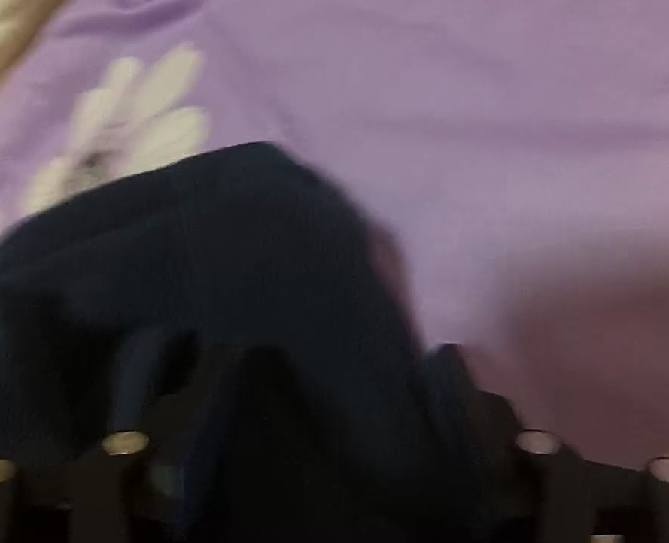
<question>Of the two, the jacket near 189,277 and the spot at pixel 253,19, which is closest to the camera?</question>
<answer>jacket near 189,277</answer>
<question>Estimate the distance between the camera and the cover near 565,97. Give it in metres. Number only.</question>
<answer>0.13</answer>
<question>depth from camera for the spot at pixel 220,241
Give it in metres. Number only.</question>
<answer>0.15</answer>
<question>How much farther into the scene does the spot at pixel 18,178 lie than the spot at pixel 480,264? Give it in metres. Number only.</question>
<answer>0.24</answer>
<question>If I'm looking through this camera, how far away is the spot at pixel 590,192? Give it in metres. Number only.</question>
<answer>0.11</answer>
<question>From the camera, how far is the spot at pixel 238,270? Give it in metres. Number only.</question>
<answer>0.14</answer>
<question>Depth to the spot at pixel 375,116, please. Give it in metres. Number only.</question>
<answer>0.16</answer>
